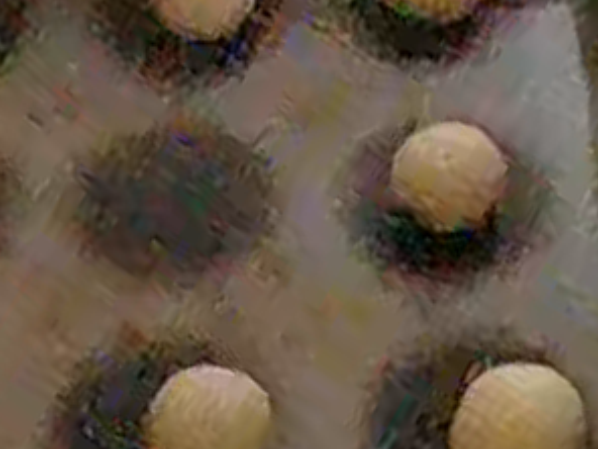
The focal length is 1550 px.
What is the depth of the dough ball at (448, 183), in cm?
65.1
